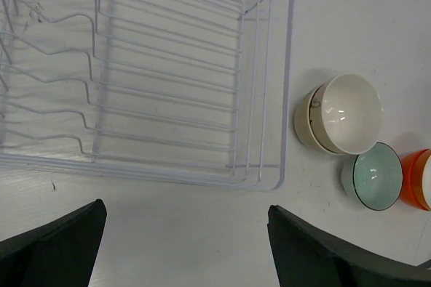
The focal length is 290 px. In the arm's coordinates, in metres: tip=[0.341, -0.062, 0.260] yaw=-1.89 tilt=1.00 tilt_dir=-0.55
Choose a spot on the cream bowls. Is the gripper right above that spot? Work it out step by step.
Cream bowls: pixel (340, 114)
Spot straight below the gripper: (130, 201)
Offset right in the picture ≈ 0.328 m
Offset up in the picture ≈ 0.147 m
Picture right, in the arm's axes = (cos(yaw), sin(yaw)) = (cos(-1.89), sin(-1.89)) = (-0.314, -0.949)
Picture up, in the arm's axes = (-sin(yaw), cos(yaw)) = (0.949, -0.314)
Move = offset right * picture right + offset up * picture up = 0.328 * (-0.314, -0.949) + 0.147 * (0.949, -0.314) = (0.037, -0.357) m
Goal = tip + move = (0.341, -0.062) + (0.037, -0.357) = (0.378, -0.419) m
Length of the move = sqrt(0.037^2 + (-0.357)^2) = 0.359 m
Lined up (within 0.02 m)? 0.359 >= 0.02, so no
